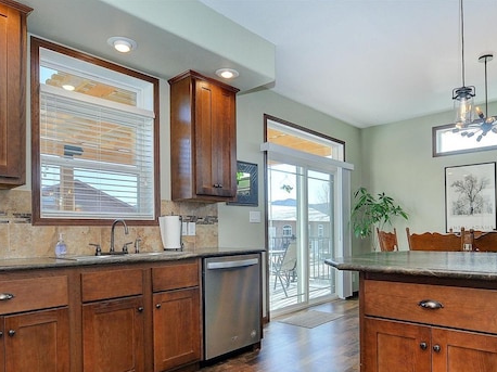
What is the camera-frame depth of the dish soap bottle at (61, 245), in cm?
267.2
